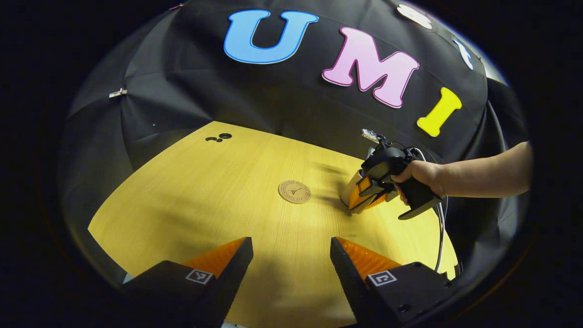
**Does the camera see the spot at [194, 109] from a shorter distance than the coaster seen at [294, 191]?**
nope

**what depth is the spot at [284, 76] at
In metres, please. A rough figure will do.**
0.49 metres

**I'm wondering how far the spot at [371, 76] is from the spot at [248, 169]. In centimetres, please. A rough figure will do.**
57 centimetres

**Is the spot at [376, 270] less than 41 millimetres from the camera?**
nope

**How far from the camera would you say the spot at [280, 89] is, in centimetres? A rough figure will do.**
54 centimetres

